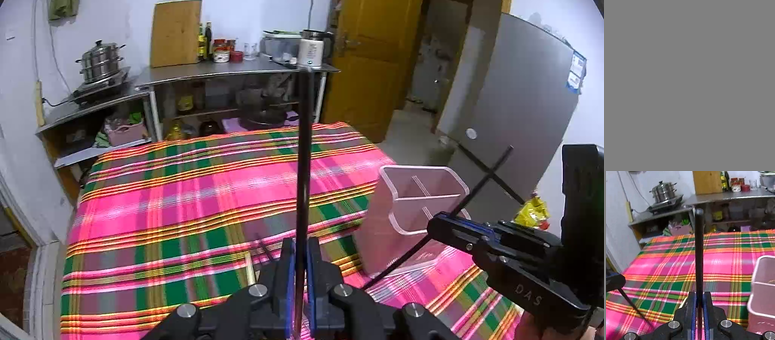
Is point x=753, y=212 less than 76 cm away from where the picture was taken? Reply YES or NO.
NO.
Check whether the distance from the camera to point x=751, y=213 is below 200 cm. Reply YES or NO.
YES.
What's the camera depth reading for point x=649, y=334?
About 7.1 cm.
depth of point x=654, y=312
About 35.3 cm.
Camera distance of point x=607, y=314?
About 37.6 cm.
camera to point x=746, y=265 distance pls
About 40.6 cm.
